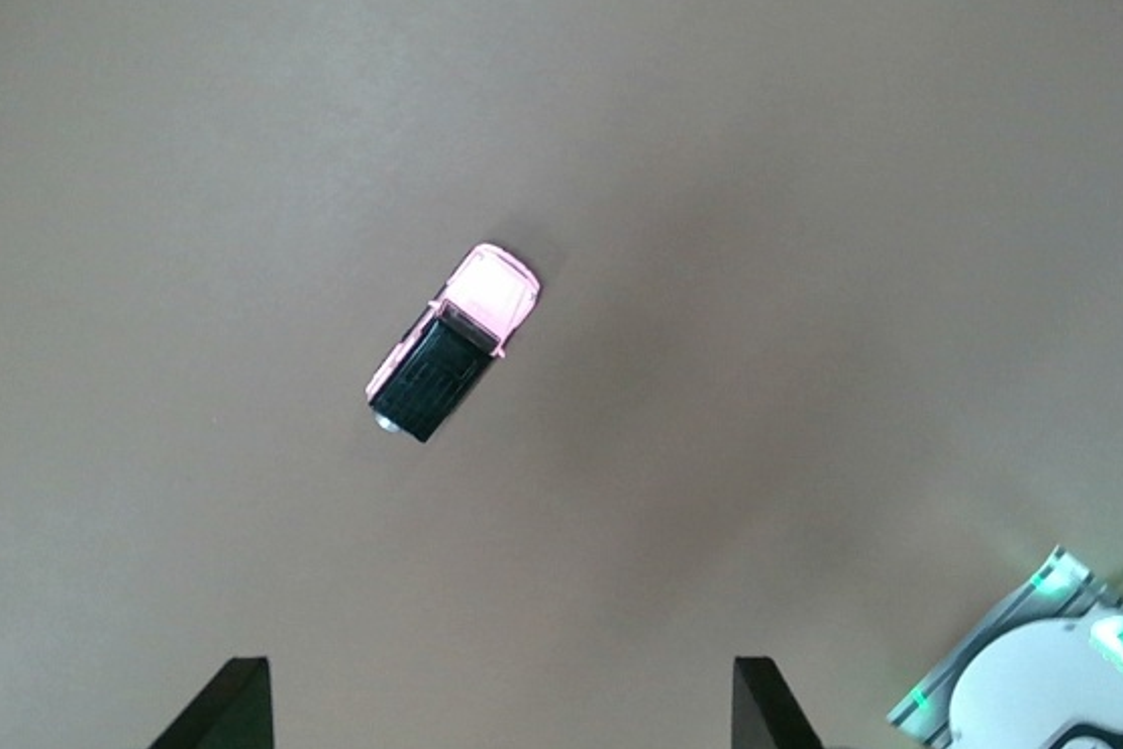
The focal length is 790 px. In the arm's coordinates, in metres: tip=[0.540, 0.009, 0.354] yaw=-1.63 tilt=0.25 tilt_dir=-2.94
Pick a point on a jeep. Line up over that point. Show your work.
Jeep: at (453, 344)
Where the gripper would land: (499, 303)
Gap right in the picture ~ -0.028 m
Gap up in the picture ~ -0.020 m
Picture right, in the arm's axes = (cos(yaw), sin(yaw)) = (cos(-1.63), sin(-1.63)) = (-0.059, -0.998)
Picture up, in the arm's axes = (-sin(yaw), cos(yaw)) = (0.998, -0.059)
Move = gap right * picture right + gap up * picture up = -0.028 * (-0.059, -0.998) + (-0.020) * (0.998, -0.059) = (-0.018, 0.029) m
Target = tip + move = (0.540, 0.009) + (-0.018, 0.029) = (0.522, 0.038) m
Distance to move = sqrt((-0.018)**2 + 0.029**2) = 0.034 m
Lined up before moving (within 0.02 m)? 0.034 >= 0.02, so no
